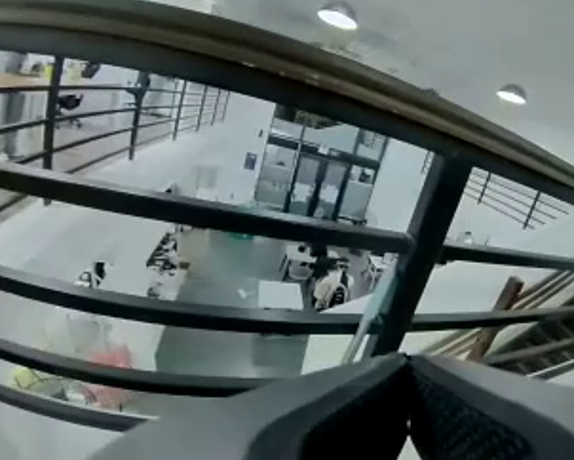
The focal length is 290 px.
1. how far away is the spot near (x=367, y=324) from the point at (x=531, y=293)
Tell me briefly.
They're about 3.51 m apart.
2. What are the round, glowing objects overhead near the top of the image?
Ceiling lights
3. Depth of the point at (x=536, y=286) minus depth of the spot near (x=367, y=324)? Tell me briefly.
2.08 m more distance.
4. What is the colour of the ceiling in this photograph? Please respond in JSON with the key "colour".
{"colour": "white"}
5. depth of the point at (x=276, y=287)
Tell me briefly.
I'd estimate 5.13 m.
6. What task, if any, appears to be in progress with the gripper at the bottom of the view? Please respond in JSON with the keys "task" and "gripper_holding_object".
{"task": "no clear manipulation task; the camera is overlooking a room from a raised level", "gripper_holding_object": false}
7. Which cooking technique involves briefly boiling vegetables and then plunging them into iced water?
Blanching
